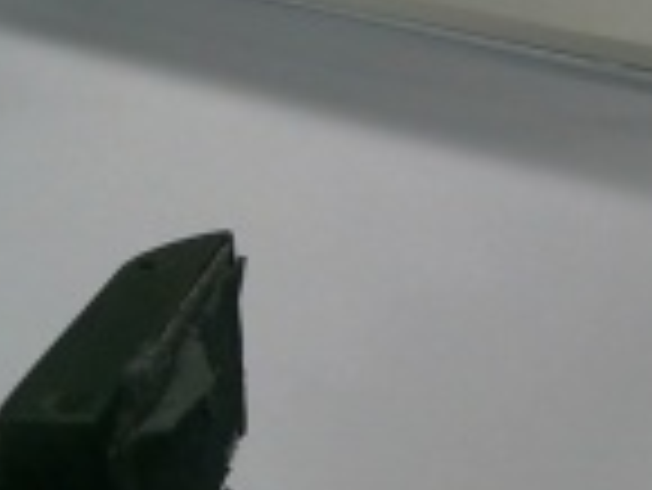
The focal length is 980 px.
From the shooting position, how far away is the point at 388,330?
0.870 ft

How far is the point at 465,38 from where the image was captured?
327 mm

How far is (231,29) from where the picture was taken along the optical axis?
14.52 inches

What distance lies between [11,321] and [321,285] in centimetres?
9.6

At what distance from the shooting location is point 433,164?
0.298 metres

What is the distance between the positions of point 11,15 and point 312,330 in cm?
22.0

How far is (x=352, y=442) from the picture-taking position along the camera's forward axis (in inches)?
9.71

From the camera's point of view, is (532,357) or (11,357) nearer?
(532,357)

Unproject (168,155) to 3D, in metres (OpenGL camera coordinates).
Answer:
(-0.051, 0.030, -0.334)

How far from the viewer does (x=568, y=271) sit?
0.853 feet

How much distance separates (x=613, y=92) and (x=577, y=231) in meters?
0.056

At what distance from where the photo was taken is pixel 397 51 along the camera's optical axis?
0.335 m

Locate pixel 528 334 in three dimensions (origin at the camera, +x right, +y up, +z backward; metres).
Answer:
(0.053, -0.024, -0.252)

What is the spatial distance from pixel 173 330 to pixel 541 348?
0.179m

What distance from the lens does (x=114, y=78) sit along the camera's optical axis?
0.369 metres

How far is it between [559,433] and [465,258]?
61 millimetres

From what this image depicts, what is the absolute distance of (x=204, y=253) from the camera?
0.096 meters

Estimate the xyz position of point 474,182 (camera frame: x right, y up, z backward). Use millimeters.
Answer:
(45, 19, -289)

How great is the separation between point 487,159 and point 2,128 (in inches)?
7.09
